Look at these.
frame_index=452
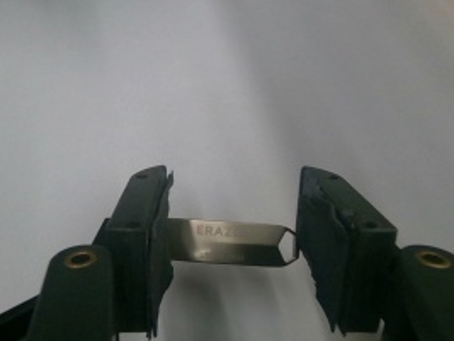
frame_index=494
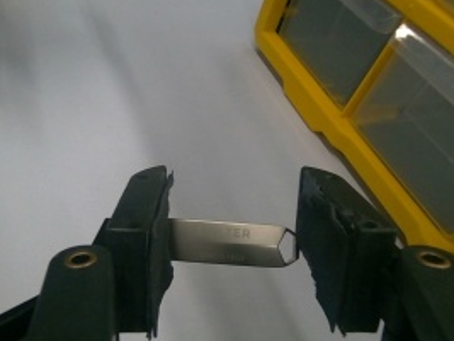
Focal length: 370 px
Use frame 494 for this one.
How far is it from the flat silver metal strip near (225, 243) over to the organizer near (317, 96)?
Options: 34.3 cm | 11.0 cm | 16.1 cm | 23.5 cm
23.5 cm

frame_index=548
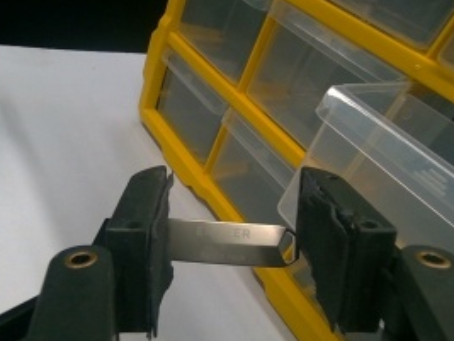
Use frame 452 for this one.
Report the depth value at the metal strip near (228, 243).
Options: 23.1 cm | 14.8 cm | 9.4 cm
9.4 cm

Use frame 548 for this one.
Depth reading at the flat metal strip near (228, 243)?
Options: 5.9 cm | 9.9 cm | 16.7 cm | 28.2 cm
9.9 cm

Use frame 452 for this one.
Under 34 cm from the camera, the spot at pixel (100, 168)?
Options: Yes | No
Yes

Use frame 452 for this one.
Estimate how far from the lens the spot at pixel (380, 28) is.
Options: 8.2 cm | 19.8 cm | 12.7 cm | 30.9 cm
19.8 cm

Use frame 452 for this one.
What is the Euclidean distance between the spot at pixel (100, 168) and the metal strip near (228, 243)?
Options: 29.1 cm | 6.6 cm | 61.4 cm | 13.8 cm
6.6 cm

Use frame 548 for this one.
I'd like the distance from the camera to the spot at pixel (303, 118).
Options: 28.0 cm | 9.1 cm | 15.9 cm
28.0 cm

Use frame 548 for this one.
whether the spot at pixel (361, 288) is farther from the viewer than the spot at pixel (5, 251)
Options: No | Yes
No

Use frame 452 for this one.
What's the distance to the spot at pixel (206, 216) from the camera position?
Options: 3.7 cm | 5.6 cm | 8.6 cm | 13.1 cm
13.1 cm

